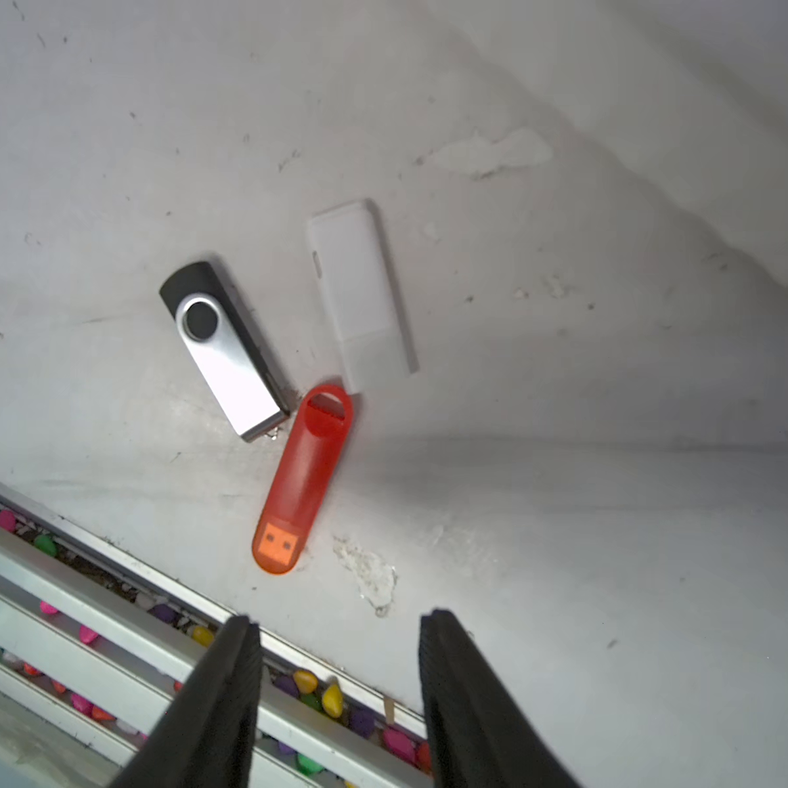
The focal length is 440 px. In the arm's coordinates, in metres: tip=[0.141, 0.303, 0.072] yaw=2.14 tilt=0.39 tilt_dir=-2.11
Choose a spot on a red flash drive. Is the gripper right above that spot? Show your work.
Red flash drive: at (303, 478)
Where the gripper would land: (368, 528)
Gap right in the image ~ -0.021 m
Gap up in the image ~ 0.018 m
Image right, in the arm's axes = (cos(yaw), sin(yaw)) = (cos(2.14), sin(2.14)) = (-0.539, 0.842)
Image up, in the arm's axes = (-sin(yaw), cos(yaw)) = (-0.842, -0.539)
Move = gap right * image right + gap up * image up = -0.021 * (-0.539, 0.842) + 0.018 * (-0.842, -0.539) = (-0.004, -0.027) m
Target = tip + move = (0.141, 0.303) + (-0.004, -0.027) = (0.137, 0.276) m
Distance to move = sqrt((-0.004)**2 + (-0.027)**2) = 0.027 m
Lined up (within 0.02 m)? 0.027 >= 0.02, so no
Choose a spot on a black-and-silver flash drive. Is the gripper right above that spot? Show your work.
Black-and-silver flash drive: at (224, 349)
Where the gripper would land: (368, 528)
Gap right in the image ~ -0.045 m
Gap up in the image ~ 0.056 m
Image right, in the arm's axes = (cos(yaw), sin(yaw)) = (cos(2.14), sin(2.14)) = (-0.539, 0.842)
Image up, in the arm's axes = (-sin(yaw), cos(yaw)) = (-0.842, -0.539)
Move = gap right * image right + gap up * image up = -0.045 * (-0.539, 0.842) + 0.056 * (-0.842, -0.539) = (-0.023, -0.068) m
Target = tip + move = (0.141, 0.303) + (-0.023, -0.068) = (0.118, 0.235) m
Distance to move = sqrt((-0.023)**2 + (-0.068)**2) = 0.072 m
Lined up (within 0.02 m)? 0.072 >= 0.02, so no
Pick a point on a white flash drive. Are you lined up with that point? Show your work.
White flash drive: at (362, 293)
Where the gripper would land: (368, 528)
Gap right in the image ~ -0.003 m
Gap up in the image ~ 0.072 m
Image right, in the arm's axes = (cos(yaw), sin(yaw)) = (cos(2.14), sin(2.14)) = (-0.539, 0.842)
Image up, in the arm's axes = (-sin(yaw), cos(yaw)) = (-0.842, -0.539)
Move = gap right * image right + gap up * image up = -0.003 * (-0.539, 0.842) + 0.072 * (-0.842, -0.539) = (-0.059, -0.041) m
Target = tip + move = (0.141, 0.303) + (-0.059, -0.041) = (0.082, 0.262) m
Distance to move = sqrt((-0.059)**2 + (-0.041)**2) = 0.072 m
Lined up (within 0.02 m)? 0.072 >= 0.02, so no
